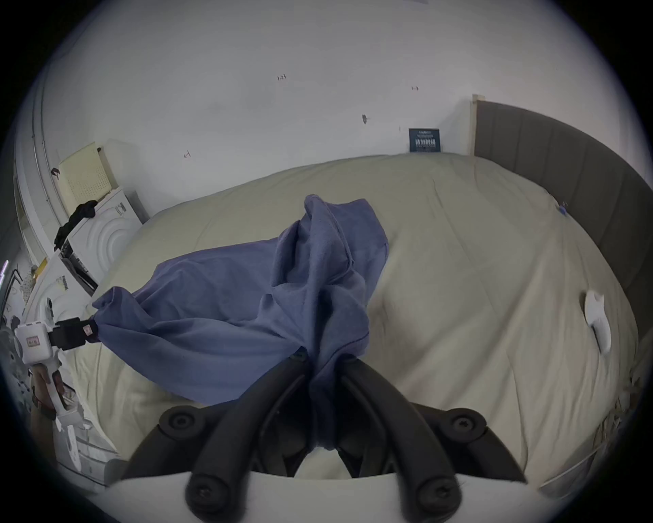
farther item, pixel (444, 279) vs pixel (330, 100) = Pixel (330, 100).
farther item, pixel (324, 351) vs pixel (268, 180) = Pixel (268, 180).
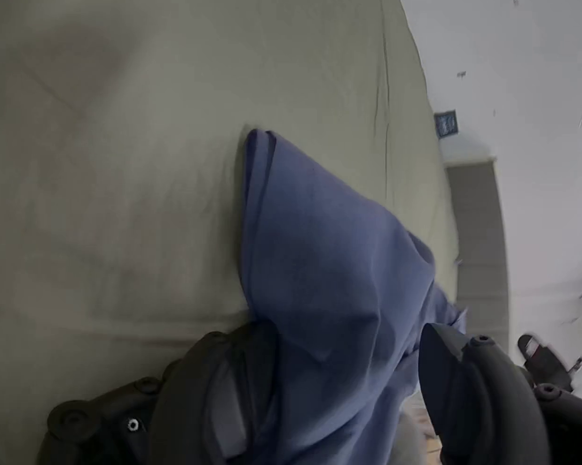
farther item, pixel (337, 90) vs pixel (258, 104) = Pixel (337, 90).
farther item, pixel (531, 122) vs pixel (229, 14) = Pixel (531, 122).
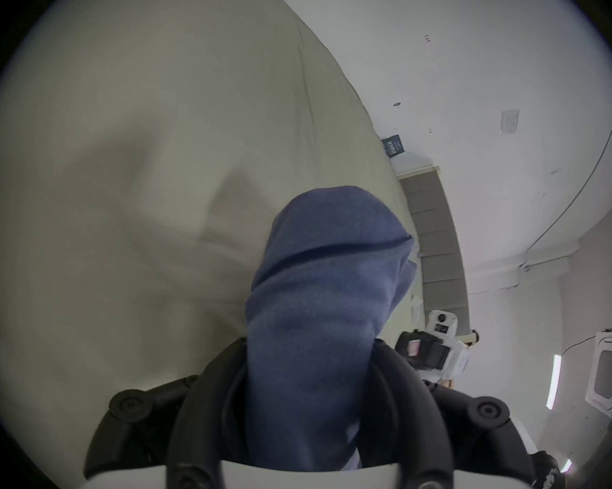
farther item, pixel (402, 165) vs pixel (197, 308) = Pixel (402, 165).
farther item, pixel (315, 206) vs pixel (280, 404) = Pixel (315, 206).
